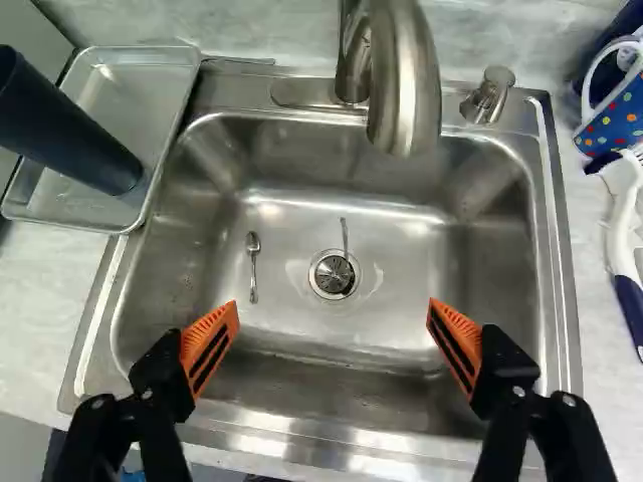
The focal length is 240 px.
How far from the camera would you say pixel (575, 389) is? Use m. I'd estimate 0.274 m.
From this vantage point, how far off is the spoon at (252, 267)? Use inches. Its depth is about 21.1 in.
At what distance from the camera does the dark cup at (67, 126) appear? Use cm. About 24.6 cm from the camera.
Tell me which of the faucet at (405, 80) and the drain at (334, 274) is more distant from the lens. the drain
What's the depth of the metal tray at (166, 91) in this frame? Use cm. Maybe 39.1 cm.
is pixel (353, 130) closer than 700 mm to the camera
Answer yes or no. yes
